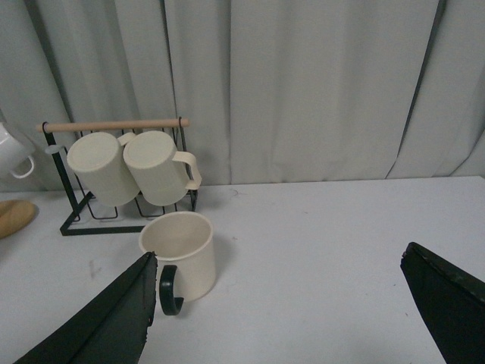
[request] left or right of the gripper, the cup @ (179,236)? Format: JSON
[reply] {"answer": "left"}
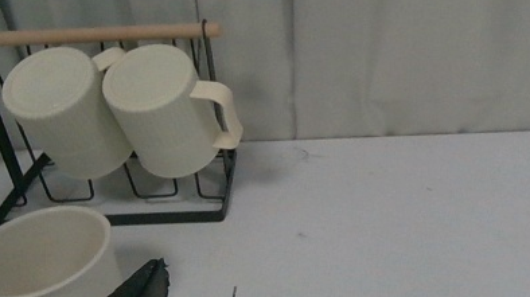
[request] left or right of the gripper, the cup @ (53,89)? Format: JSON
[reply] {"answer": "left"}
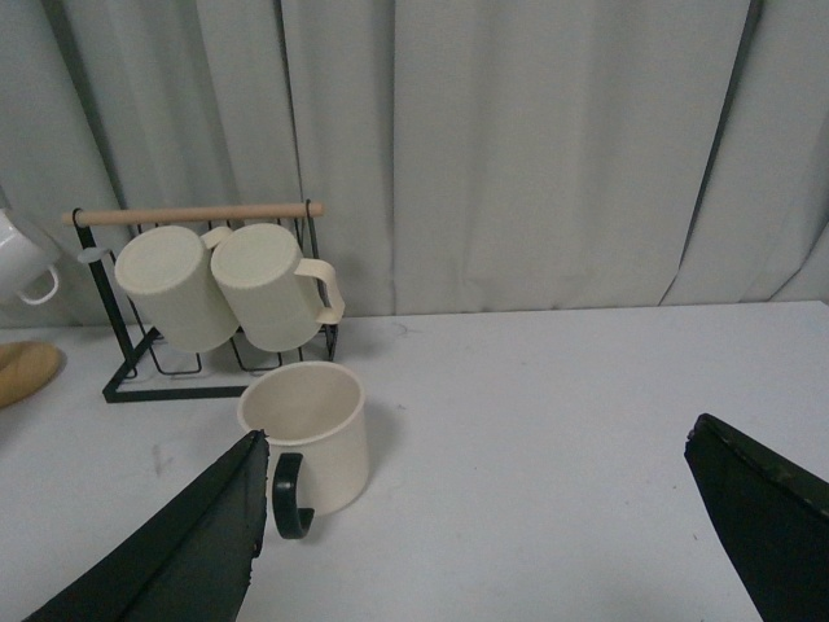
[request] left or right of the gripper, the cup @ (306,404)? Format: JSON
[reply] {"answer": "left"}
